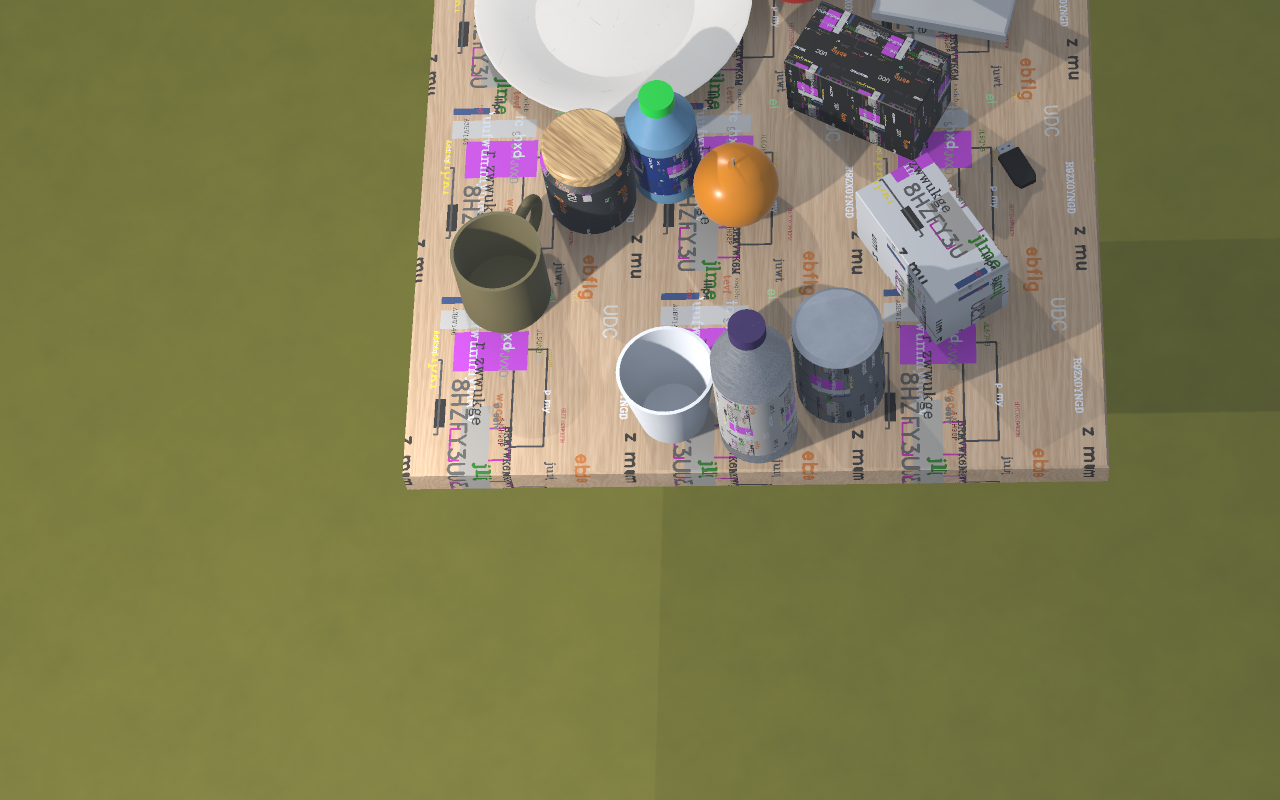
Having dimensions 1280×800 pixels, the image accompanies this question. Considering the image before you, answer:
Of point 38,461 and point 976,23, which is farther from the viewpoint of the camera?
point 38,461

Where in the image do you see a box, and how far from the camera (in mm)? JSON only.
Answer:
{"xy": [932, 248], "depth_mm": 2542}

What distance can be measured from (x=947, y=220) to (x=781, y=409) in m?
0.22

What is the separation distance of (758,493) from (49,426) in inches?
31.66

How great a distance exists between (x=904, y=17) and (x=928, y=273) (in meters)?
0.30

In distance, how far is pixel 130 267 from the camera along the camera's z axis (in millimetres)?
3544

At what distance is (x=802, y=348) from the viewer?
8.116ft

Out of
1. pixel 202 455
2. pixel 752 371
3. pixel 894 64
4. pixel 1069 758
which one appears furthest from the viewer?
pixel 202 455

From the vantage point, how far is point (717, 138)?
106.08 inches

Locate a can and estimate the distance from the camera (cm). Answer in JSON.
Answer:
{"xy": [839, 355], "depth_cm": 246.7}

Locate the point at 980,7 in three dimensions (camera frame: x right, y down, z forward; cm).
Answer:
(30.0, -34.6, 271.3)

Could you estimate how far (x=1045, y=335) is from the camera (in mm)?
2581

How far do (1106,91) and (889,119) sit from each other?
38.17 inches

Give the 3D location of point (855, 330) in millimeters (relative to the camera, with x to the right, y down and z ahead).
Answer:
(173, -56, 2475)

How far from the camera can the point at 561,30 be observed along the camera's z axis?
2754 millimetres

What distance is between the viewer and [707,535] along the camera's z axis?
131.13 inches

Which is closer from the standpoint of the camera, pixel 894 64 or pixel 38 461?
pixel 894 64

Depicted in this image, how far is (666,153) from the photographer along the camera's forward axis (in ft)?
8.51

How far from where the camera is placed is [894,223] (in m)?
2.56
